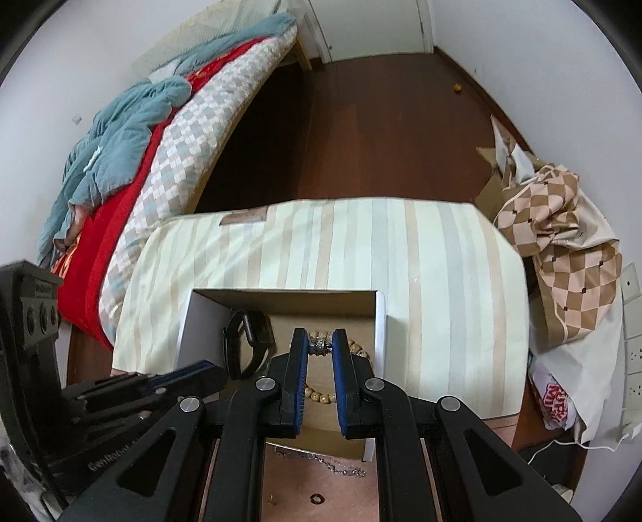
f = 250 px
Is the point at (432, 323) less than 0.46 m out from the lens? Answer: Yes.
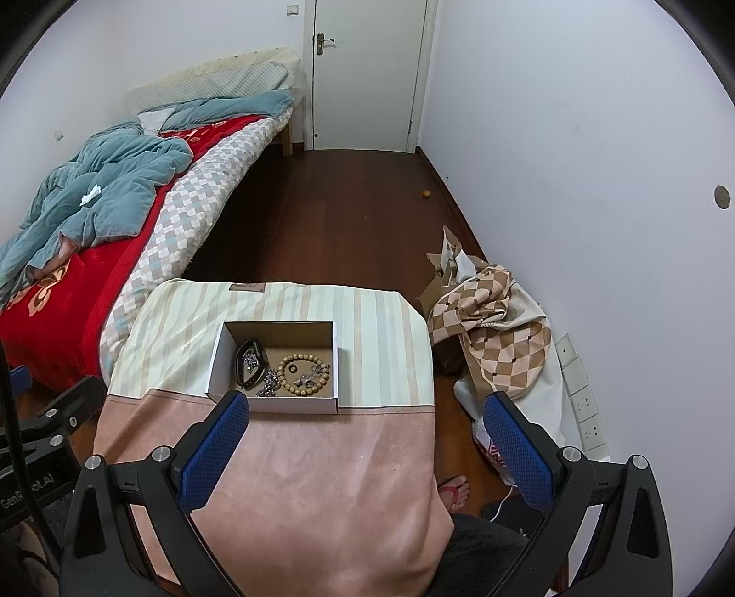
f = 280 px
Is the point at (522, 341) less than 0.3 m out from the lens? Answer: No.
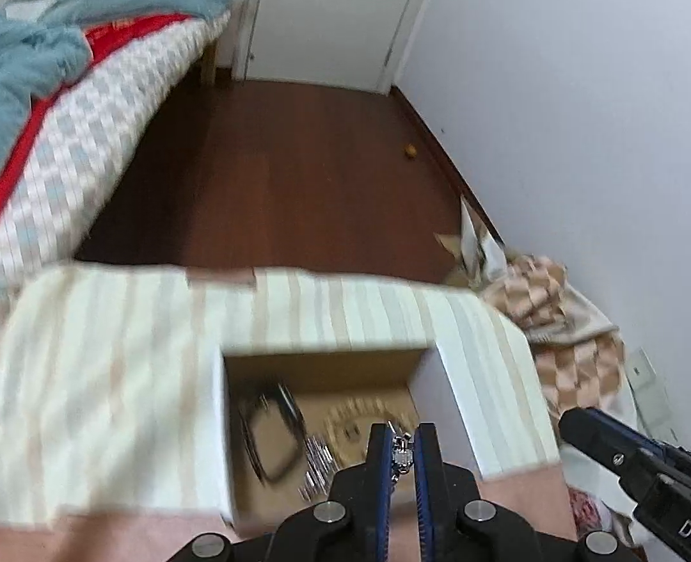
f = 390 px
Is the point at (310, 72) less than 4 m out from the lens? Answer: Yes.
